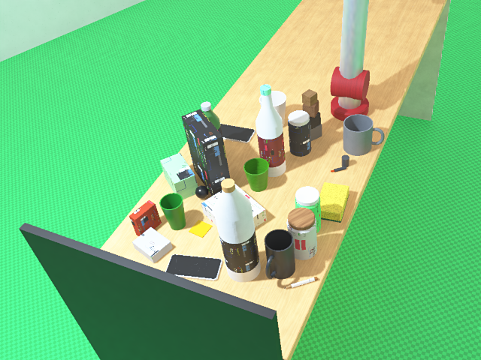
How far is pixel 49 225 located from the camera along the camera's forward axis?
2.595 m

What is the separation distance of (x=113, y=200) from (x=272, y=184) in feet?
4.293

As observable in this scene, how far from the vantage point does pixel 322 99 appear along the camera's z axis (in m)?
1.869

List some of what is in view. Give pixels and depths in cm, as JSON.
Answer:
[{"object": "box", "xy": [179, 175], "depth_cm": 155.2}, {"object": "bottle", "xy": [237, 233], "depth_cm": 121.3}]

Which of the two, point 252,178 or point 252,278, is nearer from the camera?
point 252,278

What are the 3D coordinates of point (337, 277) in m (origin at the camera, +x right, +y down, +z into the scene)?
(0.398, 0.404, 2.175)

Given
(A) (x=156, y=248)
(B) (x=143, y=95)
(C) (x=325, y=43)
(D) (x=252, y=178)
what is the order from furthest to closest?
(B) (x=143, y=95) > (C) (x=325, y=43) > (D) (x=252, y=178) > (A) (x=156, y=248)

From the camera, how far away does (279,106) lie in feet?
5.568

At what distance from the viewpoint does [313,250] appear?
1350 mm

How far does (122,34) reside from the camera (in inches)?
156.36

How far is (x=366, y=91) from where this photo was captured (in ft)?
5.673

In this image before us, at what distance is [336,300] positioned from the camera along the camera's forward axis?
82.63 inches

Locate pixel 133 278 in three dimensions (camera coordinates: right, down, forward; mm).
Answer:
(-225, 208, 1111)

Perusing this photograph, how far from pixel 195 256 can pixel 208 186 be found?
0.811ft

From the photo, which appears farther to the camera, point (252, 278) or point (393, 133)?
point (393, 133)

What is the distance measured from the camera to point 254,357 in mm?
1107

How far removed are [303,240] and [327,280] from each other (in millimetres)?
922

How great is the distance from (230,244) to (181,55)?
2.632 m
